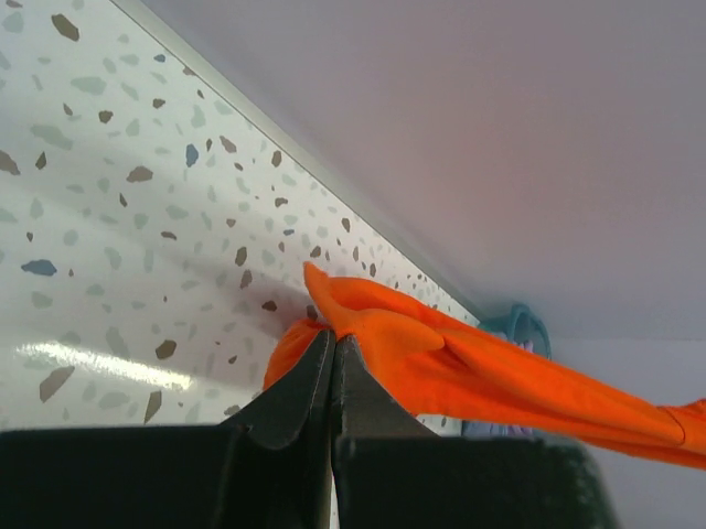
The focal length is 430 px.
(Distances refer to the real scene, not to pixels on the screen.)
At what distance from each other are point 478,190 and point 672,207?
20.9 centimetres

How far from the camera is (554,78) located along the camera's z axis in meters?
0.35

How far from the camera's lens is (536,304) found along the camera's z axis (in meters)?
0.81

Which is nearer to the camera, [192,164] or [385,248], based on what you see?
[192,164]

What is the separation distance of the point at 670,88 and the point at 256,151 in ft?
1.22

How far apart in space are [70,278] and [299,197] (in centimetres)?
24.7

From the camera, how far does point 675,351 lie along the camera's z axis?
82.0cm

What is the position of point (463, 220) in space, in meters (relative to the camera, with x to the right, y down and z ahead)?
(0.141, -0.064, 0.586)

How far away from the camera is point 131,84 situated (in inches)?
13.72

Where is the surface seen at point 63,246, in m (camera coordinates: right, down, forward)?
(-0.211, -0.015, 0.302)

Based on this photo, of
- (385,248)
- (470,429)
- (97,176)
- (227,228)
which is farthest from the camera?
(470,429)

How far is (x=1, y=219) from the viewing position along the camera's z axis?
0.28 meters

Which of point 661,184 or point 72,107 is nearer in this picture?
point 72,107

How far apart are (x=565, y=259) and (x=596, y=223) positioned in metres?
0.11

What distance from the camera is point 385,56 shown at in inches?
14.57

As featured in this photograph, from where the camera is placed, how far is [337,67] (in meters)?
0.39

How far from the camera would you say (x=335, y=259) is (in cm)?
53.0

